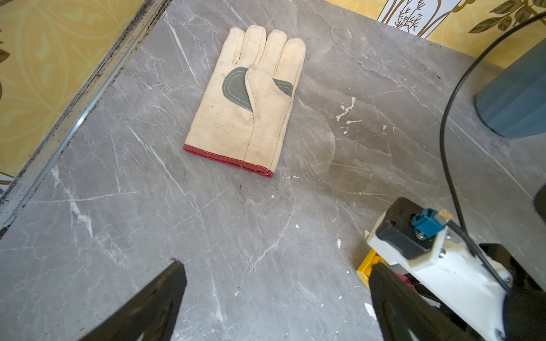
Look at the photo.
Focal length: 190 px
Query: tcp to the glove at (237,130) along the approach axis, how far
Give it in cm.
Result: 20.4 centimetres.
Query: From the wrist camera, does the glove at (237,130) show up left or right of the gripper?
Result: Left.
